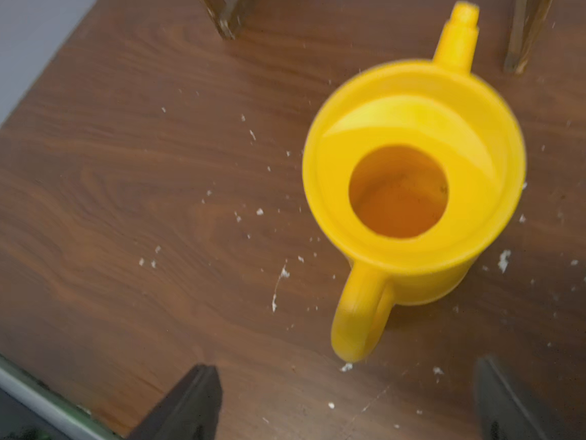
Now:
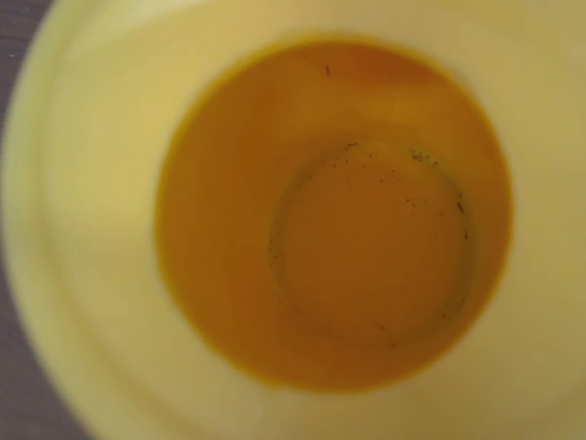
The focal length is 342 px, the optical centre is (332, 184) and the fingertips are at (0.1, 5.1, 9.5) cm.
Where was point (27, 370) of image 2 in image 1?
[201, 277]
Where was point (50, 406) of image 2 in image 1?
[213, 298]
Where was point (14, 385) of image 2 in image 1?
[194, 284]
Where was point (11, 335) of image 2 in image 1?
[192, 257]
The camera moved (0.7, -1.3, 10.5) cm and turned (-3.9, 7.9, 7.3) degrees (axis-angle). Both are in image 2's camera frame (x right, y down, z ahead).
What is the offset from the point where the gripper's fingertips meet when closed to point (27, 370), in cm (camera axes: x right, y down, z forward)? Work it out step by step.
Same point in image 1: (201, 277)
Lens distortion: small
With the camera's turn undone = (201, 277) rotated by (3.9, -7.9, -7.3) degrees = (159, 277)
Disparity in x = 159 - 27 = 132 px
Pixels from centre = 159 - 332 = -173 px
Depth = (focal length × move right - pixels from centre × move ahead) / disparity = (342 × 0.7 - (-173) × 10.5) / 132 = (239.4 - (-1816.5)) / 132 = 2055.9 / 132 = 15.6 cm
Right of the camera ≈ -14.0 cm
Down from the camera ≈ 7.9 cm
From the fingertips = (right, down, depth) - fingertips = (-14.0, 7.9, 15.6) - (0.1, 5.1, 9.5) = (-14.1, 2.8, 6.1) cm
Between the fingers? no
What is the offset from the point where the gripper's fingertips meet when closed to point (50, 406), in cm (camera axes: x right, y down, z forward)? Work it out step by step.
Same point in image 1: (213, 298)
Lens distortion: small
With the camera's turn undone = (213, 298) rotated by (3.9, -7.9, -7.3) degrees = (176, 296)
Disparity in x = 176 - 50 = 126 px
Pixels from centre = 176 - 332 = -156 px
Depth = (focal length × move right - pixels from centre × move ahead) / disparity = (342 × 0.7 - (-156) × 10.5) / 126 = (239.4 - (-1638)) / 126 = 1877.4 / 126 = 14.9 cm
Right of the camera ≈ -12.4 cm
Down from the camera ≈ 9.0 cm
From the fingertips = (right, down, depth) - fingertips = (-12.4, 9.0, 14.9) - (0.1, 5.1, 9.5) = (-12.5, 3.9, 5.4) cm
Between the fingers? no
